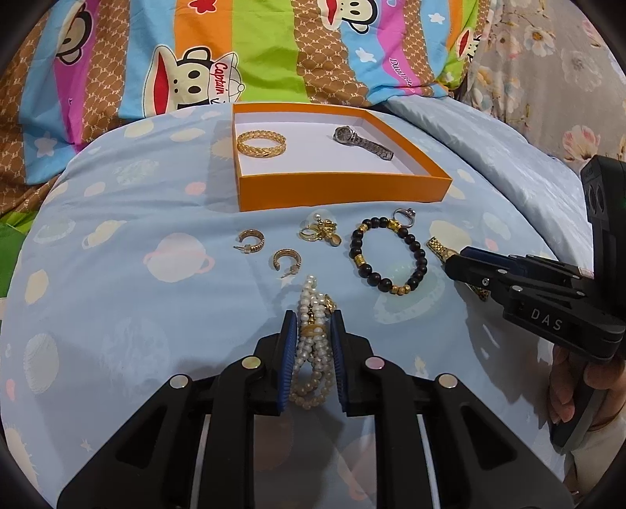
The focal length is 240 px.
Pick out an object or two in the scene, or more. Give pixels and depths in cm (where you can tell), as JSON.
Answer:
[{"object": "black bead bracelet", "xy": [370, 270]}, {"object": "orange box", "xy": [340, 192], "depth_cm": 18.4}, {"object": "floral cloth", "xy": [548, 78]}, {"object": "strap", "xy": [437, 247], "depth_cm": 18.1}, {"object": "striped cartoon quilt", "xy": [274, 59], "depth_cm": 39.2}, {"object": "silver watch", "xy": [362, 141], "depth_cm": 28.7}]

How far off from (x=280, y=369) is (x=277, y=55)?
1.874 ft

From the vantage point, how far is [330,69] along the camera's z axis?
1.475ft

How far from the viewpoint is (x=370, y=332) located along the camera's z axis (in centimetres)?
12.9

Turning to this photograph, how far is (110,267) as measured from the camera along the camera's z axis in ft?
0.41

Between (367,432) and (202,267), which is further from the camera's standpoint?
(202,267)

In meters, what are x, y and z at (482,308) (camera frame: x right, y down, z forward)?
(0.131, 0.042, 0.149)

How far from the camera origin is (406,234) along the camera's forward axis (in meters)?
0.18

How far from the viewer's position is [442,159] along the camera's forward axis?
333mm

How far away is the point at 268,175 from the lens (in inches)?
6.07

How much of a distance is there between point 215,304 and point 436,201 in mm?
229

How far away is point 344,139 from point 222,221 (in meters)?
0.20

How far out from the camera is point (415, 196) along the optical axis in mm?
213

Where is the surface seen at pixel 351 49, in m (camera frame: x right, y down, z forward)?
(0.100, -0.531, 0.451)

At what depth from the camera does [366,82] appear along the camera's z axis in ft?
1.49

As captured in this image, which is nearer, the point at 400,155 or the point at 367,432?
the point at 367,432

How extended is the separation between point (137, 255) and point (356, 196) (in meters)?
0.17

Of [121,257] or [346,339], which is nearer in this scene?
[346,339]
